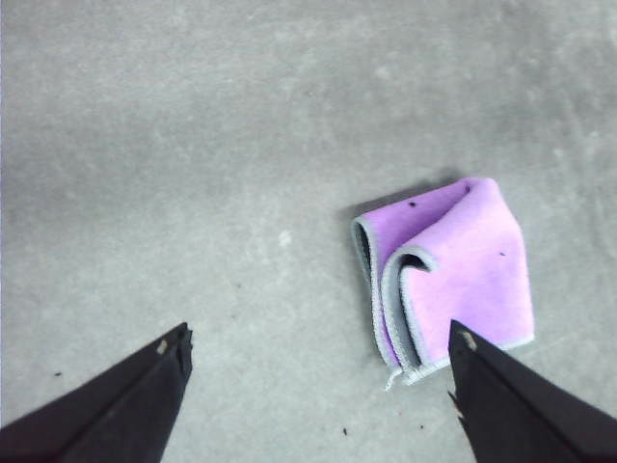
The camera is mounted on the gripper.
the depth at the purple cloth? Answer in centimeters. 27.8
